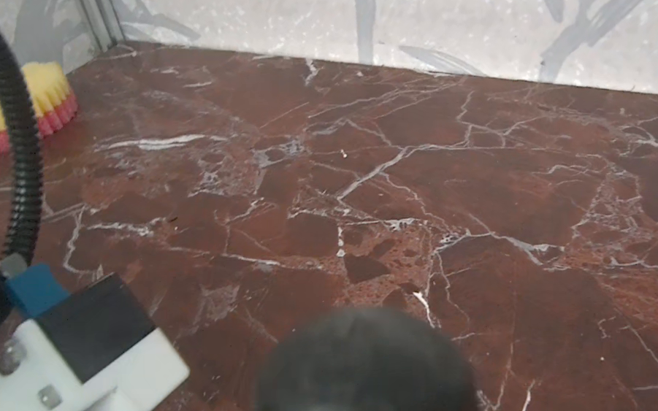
- How far away does the surface at (247, 69) sit from the point where this was shot (centimetres)? Round it.
- Maybe 57 centimeters.
- What distance separates the surface at (161, 83) from the camera (centimetres)? Round it.
- Somewhere near 56 centimeters.
- I want to know how far the surface at (275, 193) is from the camera. (Unit: centimetres) Round it.
- 38 centimeters, roughly.
- Give me the depth of the surface at (202, 159). (Unit: centimetres) Round it.
- The depth is 44 centimeters.
